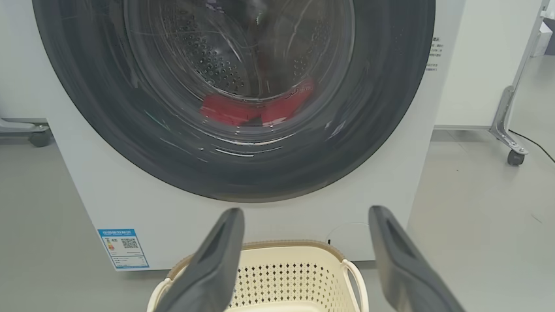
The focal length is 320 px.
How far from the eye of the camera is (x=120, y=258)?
59.6 cm

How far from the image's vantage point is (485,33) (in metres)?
0.960

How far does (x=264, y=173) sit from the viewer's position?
18.47 inches

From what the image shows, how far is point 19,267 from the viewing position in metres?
0.598

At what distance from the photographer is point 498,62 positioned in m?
1.002

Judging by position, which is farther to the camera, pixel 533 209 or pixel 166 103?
pixel 533 209

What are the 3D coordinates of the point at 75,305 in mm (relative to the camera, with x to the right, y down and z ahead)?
(-340, 251, 533)

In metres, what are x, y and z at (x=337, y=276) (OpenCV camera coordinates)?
(0.089, 0.177, 0.450)

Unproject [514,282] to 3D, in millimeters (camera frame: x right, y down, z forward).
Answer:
(495, 265, 603)

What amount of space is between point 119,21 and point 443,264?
70.2 cm

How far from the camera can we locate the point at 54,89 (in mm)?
457

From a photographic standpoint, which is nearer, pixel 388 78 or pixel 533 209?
pixel 388 78

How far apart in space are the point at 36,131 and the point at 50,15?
85.5cm

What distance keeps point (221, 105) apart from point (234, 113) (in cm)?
2.2

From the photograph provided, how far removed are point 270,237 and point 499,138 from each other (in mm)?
965

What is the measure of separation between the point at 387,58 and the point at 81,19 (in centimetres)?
36.0

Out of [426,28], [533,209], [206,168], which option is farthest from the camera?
[533,209]

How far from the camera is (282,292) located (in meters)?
0.533

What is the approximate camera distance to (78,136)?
0.492 meters

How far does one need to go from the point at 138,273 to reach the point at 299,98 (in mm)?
446

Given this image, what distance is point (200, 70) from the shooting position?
45.9 centimetres

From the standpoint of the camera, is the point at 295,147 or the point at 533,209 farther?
the point at 533,209

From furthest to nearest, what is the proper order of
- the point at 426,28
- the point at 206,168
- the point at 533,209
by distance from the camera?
the point at 533,209
the point at 206,168
the point at 426,28
